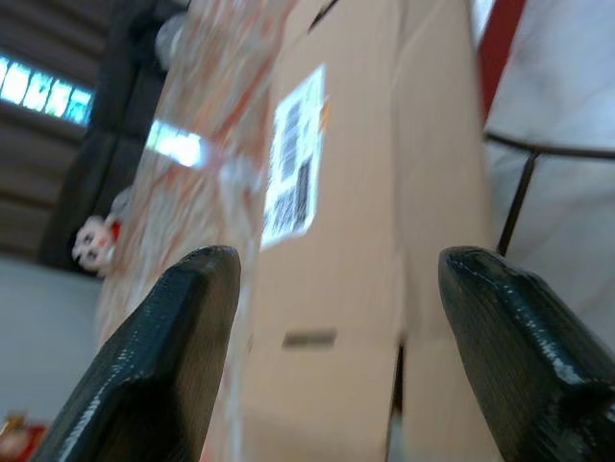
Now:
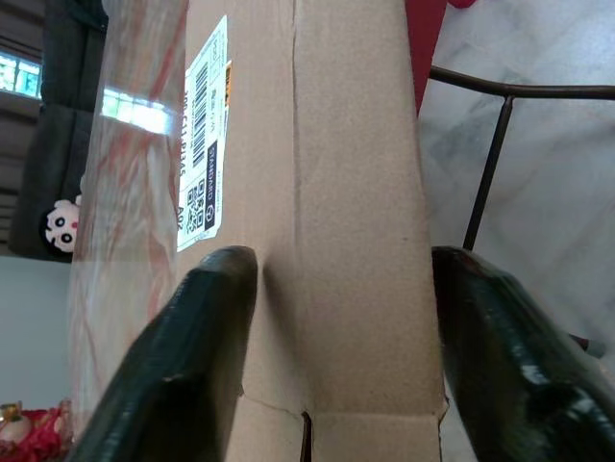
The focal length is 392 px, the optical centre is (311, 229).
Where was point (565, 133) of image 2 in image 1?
[585, 192]
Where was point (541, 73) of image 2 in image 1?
[563, 135]
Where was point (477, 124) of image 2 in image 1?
[501, 178]
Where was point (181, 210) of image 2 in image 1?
[256, 217]
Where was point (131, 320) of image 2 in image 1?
hidden
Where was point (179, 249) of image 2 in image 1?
[253, 249]
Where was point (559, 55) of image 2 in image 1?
[581, 120]
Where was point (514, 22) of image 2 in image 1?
[539, 88]
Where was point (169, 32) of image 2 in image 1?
[250, 75]
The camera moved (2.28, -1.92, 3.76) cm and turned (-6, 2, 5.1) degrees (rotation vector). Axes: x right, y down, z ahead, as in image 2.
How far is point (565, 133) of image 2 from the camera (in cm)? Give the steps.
Match in image 1: (585, 192)
Lens distortion: small
Without the rotation = (585, 192) rotated by (6, -2, -5.1) degrees = (564, 128)
Shift in y = 128 - 133 = -5 px, too small to triangulate
Depth ≈ 72.8 cm
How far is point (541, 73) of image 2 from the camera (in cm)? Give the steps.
Match in image 1: (563, 135)
Lens distortion: small
Without the rotation = (563, 135) rotated by (6, -2, -5.1) degrees = (541, 71)
Shift in y = 71 - 73 = -2 px, too small to triangulate
Depth ≈ 75.6 cm
